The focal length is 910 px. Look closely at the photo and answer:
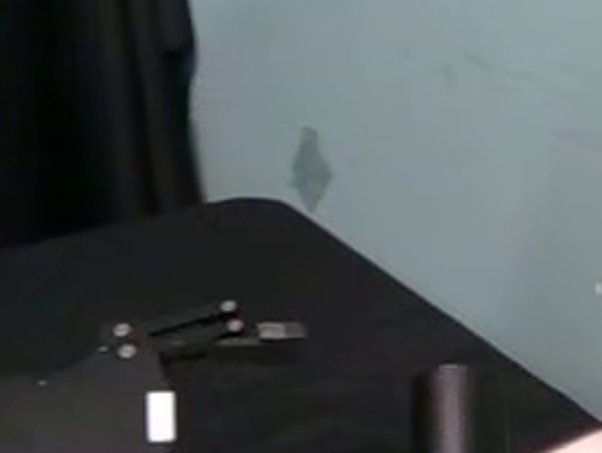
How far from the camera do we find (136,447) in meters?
0.302

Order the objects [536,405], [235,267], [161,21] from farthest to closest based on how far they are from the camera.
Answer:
[161,21] > [235,267] > [536,405]

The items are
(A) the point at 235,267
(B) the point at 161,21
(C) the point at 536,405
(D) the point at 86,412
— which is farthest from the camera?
(B) the point at 161,21

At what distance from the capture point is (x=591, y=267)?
491mm

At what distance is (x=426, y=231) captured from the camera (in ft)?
2.047

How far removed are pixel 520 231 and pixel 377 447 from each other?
0.512 ft

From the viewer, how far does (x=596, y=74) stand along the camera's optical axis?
0.458 meters

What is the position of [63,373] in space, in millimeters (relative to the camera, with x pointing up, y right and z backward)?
(-51, -81, -321)

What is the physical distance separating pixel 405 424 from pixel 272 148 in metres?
0.351

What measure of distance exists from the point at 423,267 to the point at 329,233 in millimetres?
116

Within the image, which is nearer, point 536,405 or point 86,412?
point 86,412

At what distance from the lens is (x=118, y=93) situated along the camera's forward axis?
0.882 metres

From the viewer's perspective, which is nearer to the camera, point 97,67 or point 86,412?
point 86,412

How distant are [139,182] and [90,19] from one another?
0.516 feet

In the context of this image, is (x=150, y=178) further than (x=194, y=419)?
Yes

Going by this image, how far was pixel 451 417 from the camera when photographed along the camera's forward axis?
166 millimetres

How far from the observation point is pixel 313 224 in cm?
73.6

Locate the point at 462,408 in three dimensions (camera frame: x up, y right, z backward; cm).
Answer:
(-3.4, 3.1, -16.6)

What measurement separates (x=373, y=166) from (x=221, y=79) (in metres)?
0.238

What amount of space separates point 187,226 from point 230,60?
0.552ft

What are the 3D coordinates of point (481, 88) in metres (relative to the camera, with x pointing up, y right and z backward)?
(0.082, 0.108, -0.538)

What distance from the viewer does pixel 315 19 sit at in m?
0.686

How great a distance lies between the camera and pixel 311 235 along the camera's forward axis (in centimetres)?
72.5
